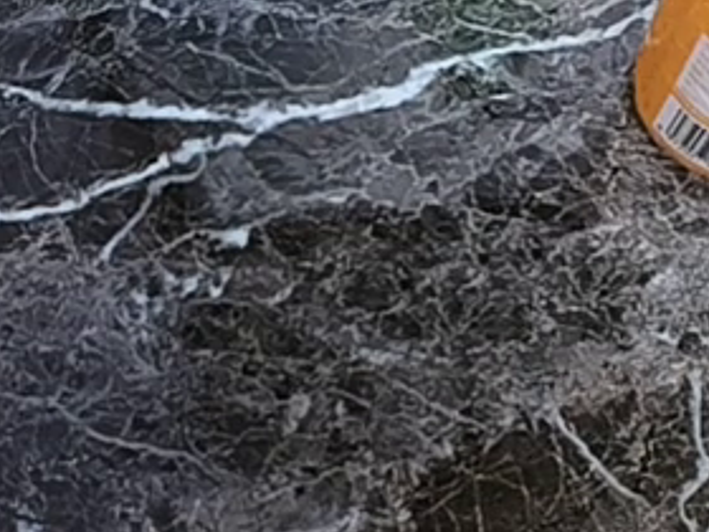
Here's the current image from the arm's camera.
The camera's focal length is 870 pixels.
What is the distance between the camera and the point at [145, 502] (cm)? 22.9
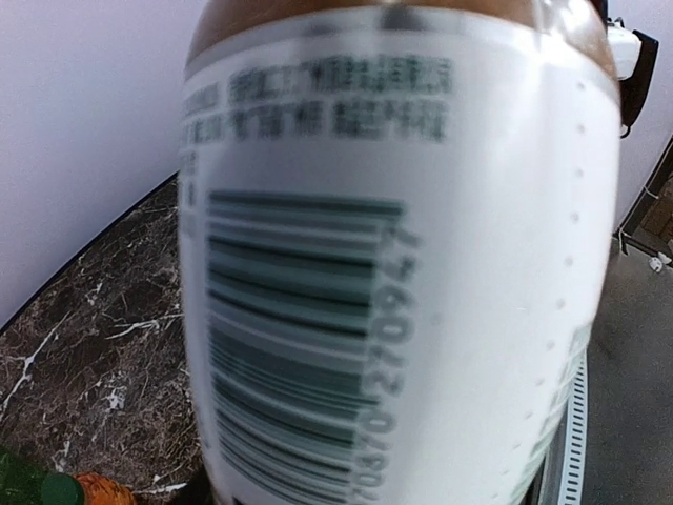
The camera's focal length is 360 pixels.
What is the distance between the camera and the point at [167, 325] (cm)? 45.0
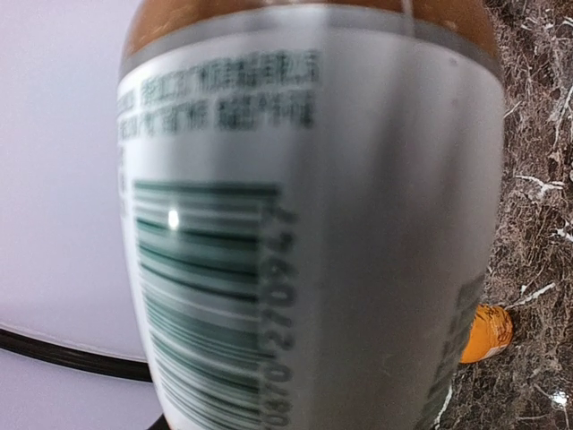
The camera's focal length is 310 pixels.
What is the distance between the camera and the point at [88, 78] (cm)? 41.3
